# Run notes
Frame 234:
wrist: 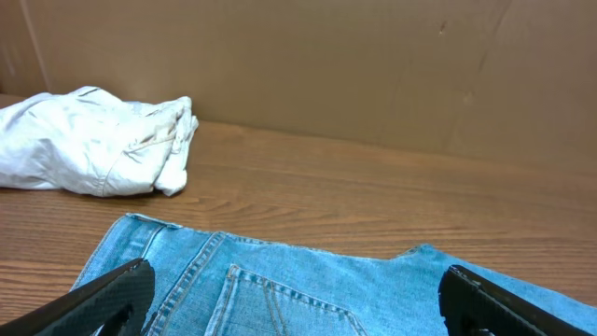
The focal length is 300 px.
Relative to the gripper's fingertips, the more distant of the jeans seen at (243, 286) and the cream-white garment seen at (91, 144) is the cream-white garment.
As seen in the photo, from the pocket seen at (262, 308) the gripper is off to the right.
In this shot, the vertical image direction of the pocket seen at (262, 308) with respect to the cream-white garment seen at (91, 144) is down.
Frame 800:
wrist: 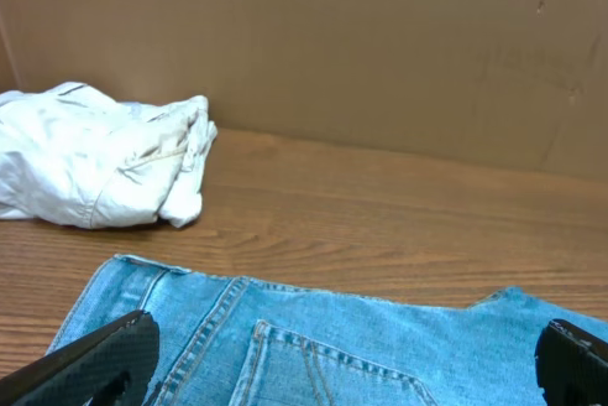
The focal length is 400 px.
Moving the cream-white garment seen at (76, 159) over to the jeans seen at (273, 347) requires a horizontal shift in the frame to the right.
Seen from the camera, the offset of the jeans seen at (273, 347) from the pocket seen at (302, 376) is 0.021 metres to the left, 0.012 metres up and 0.017 metres forward.
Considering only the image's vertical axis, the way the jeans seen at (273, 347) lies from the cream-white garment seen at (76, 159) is down.
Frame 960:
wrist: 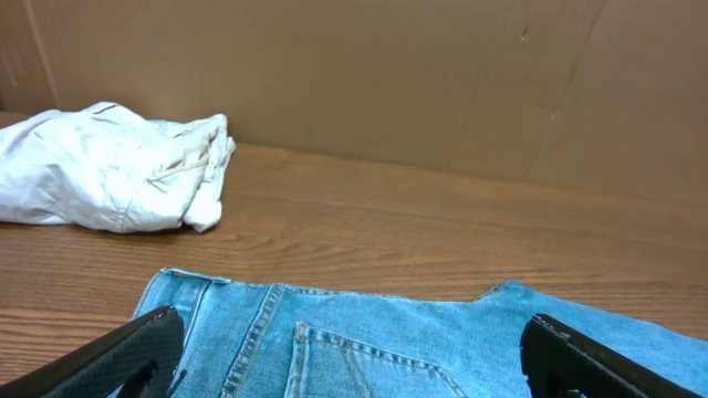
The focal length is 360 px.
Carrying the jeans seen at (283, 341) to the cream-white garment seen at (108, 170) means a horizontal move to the left in the frame.
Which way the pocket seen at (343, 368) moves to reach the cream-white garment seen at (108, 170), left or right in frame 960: left.
